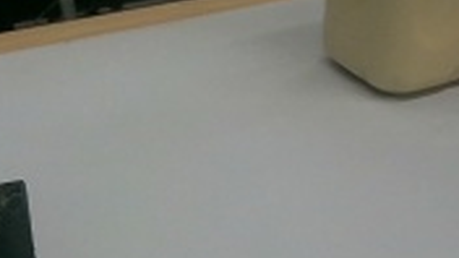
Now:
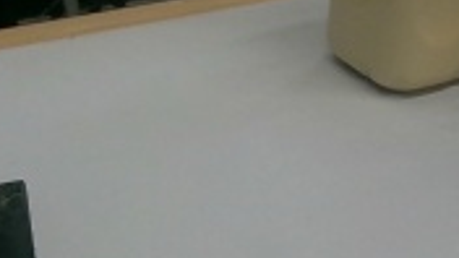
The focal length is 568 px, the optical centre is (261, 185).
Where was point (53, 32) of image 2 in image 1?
[50, 36]
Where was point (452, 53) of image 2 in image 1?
[448, 55]
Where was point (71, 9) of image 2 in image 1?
[68, 12]
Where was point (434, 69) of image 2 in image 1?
[430, 71]
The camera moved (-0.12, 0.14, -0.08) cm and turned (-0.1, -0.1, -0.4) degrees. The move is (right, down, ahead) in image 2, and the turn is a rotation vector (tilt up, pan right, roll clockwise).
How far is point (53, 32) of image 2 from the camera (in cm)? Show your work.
In image 1: (50, 36)
Lens distortion: small
Without the rotation = (50, 36) rotated by (0.1, 0.1, 0.4) degrees = (52, 34)
Parallax in y = 34 - 32 = 2 px, too small to triangulate
Depth by eye ≈ 46.4 cm
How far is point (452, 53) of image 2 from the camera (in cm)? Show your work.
In image 1: (448, 55)
Lens distortion: small
Without the rotation = (448, 55) rotated by (0.1, 0.1, 0.4) degrees = (450, 55)
Parallax in x = 450 - 452 = -2 px, too small to triangulate
Depth by eye ≈ 31.9 cm
